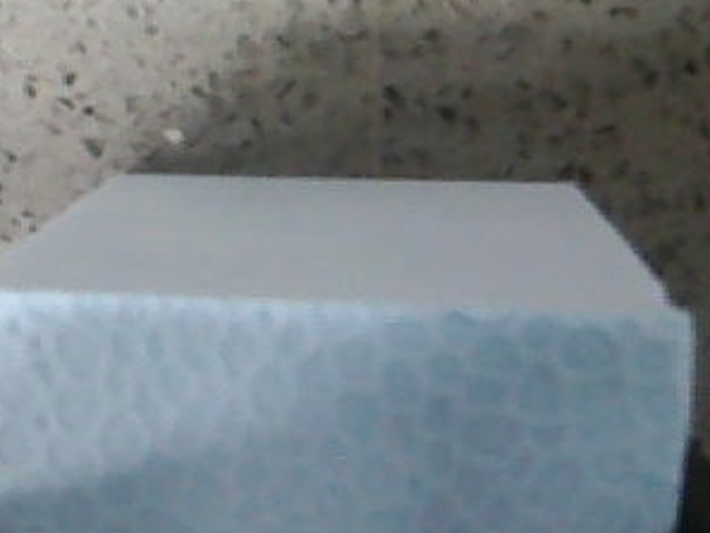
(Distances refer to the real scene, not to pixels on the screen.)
**Compute the norm of the vector from the point at (x=708, y=524) to the point at (x=235, y=72).**
approximately 8.3 cm

**Say the depth of the point at (x=660, y=96).**
approximately 14.8 cm

**I'd like the distance from the camera to the point at (x=438, y=297).**
approximately 9.2 cm

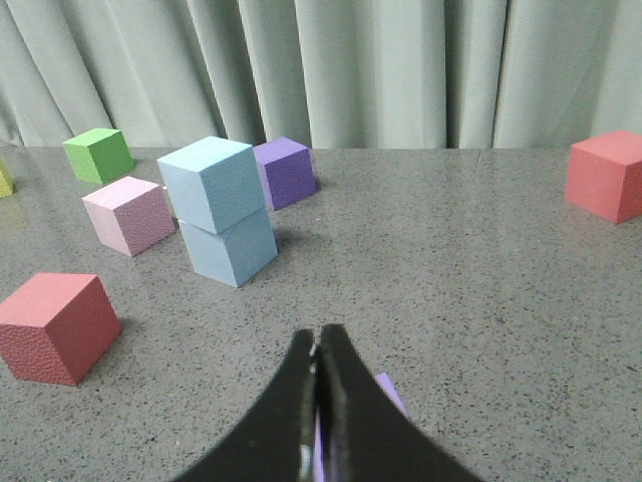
**Compute the norm of the vector from the point at (x=465, y=241) to the point at (x=545, y=199).**
approximately 11.2 cm

**Say the depth of the point at (x=473, y=445).**
approximately 29.3 cm

**I'd like the distance from the camera to the point at (x=436, y=24).**
approximately 58.7 cm

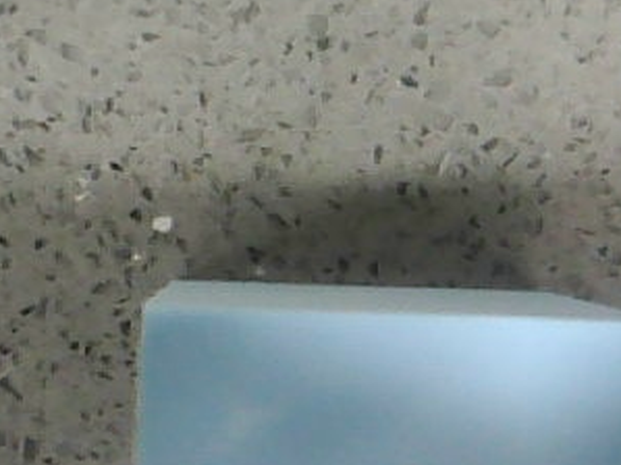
**Compute the norm of the vector from the point at (x=337, y=457) to the point at (x=48, y=65).**
approximately 8.9 cm

**Say the depth of the point at (x=258, y=133).**
approximately 16.7 cm

**I'd like the distance from the camera to the point at (x=524, y=73).**
approximately 17.0 cm

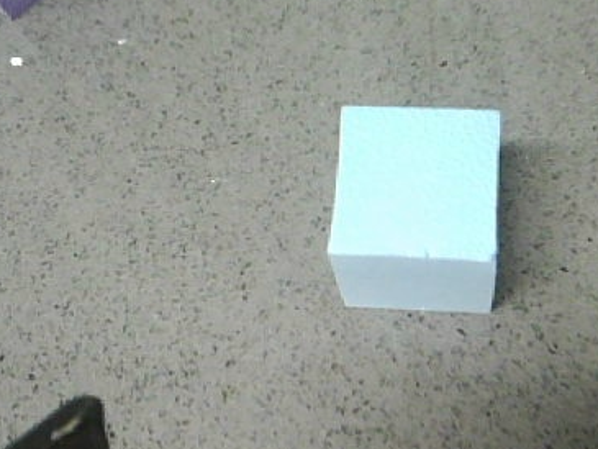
**Compute the norm of the vector from the point at (x=444, y=92) to the point at (x=58, y=423).**
approximately 29.1 cm

**Say the depth of the point at (x=292, y=40).**
approximately 39.3 cm

**I'd like the distance from the camera to the point at (x=240, y=100).**
approximately 38.4 cm

